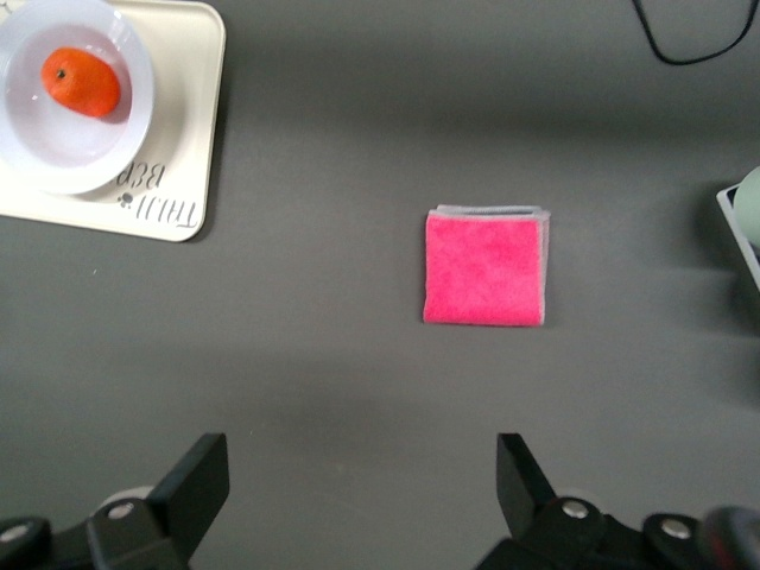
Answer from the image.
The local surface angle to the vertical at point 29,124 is 88 degrees.
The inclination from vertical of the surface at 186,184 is 88 degrees.
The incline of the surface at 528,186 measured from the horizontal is 0 degrees.
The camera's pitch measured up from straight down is 10 degrees.
